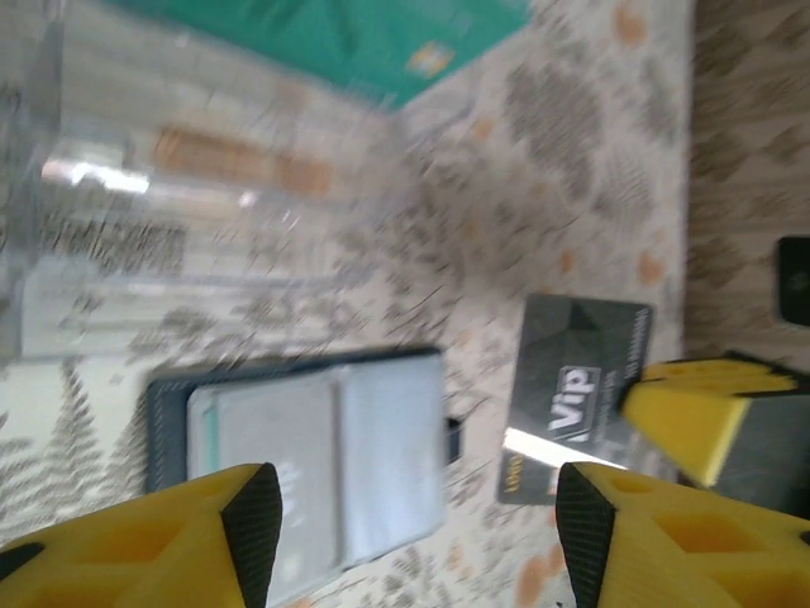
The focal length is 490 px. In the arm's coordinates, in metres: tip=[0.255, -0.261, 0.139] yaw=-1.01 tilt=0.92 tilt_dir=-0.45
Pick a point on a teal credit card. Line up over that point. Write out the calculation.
Teal credit card: at (355, 38)
Where the gripper would land: (172, 404)
Offset right in the picture ~ 0.012 m
Offset up in the picture ~ 0.100 m
Picture right, in the arm's axes = (cos(yaw), sin(yaw)) = (cos(-1.01), sin(-1.01)) = (0.532, -0.847)
Picture up, in the arm's axes = (-sin(yaw), cos(yaw)) = (0.847, 0.532)
Move = offset right * picture right + offset up * picture up = 0.012 * (0.532, -0.847) + 0.100 * (0.847, 0.532) = (0.091, 0.043) m
New position = tip + move = (0.255, -0.261) + (0.091, 0.043) = (0.346, -0.218) m
Distance to move = sqrt(0.091**2 + 0.043**2) = 0.101 m
Lined up to begin with (within 0.02 m)? 0.101 >= 0.02, so no
